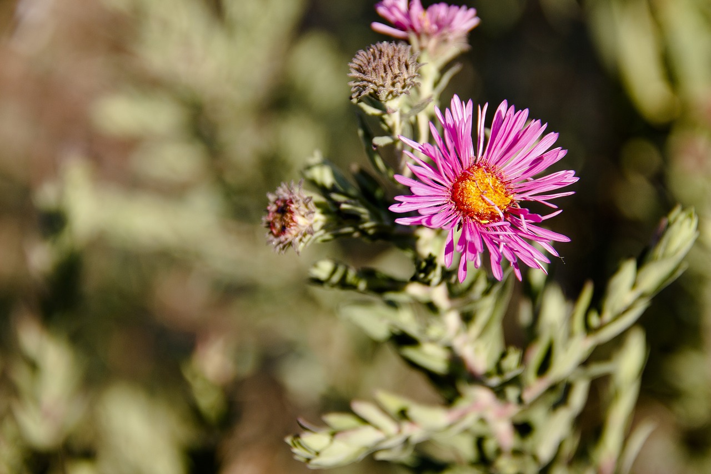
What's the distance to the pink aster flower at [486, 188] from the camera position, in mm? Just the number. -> 106
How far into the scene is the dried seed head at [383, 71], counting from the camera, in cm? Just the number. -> 10.1
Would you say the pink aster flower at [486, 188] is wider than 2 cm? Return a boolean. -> True
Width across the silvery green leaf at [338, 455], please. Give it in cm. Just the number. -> 0.5
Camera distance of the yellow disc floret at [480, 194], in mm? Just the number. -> 105
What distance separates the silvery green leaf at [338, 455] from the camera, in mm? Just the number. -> 109
